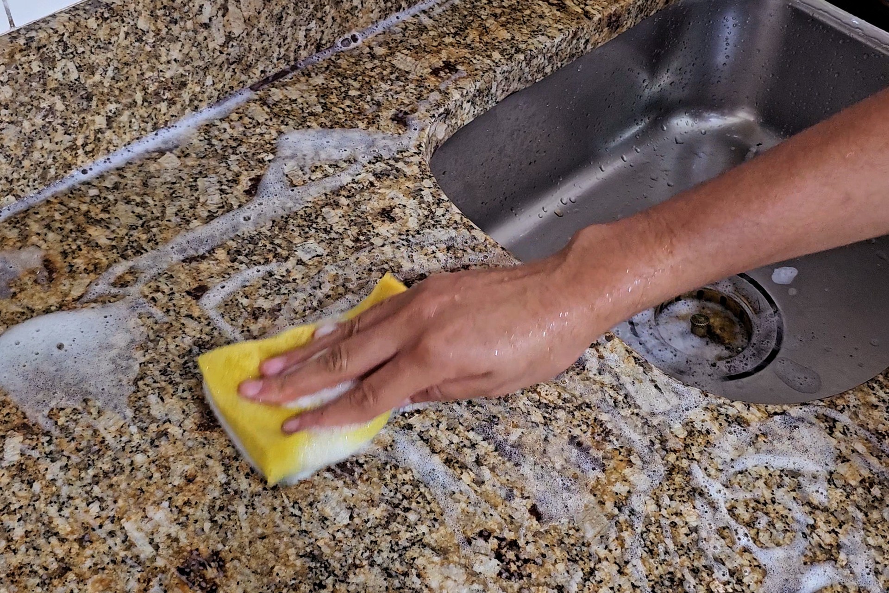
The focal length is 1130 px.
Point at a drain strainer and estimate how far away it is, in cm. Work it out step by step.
Position in the image: (710, 331)
Edges: (627, 342), (779, 323)
Span in the image = √((779 - 627)² + (342 - 323)²) = 153 px
Actual span ≈ 10.3 cm
Depth = focal length · actual span / span in the image = 1130 · 10.3 / 153 = 76.1 cm
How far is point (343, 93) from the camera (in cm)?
68.0
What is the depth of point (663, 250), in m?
0.543
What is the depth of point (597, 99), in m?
0.815
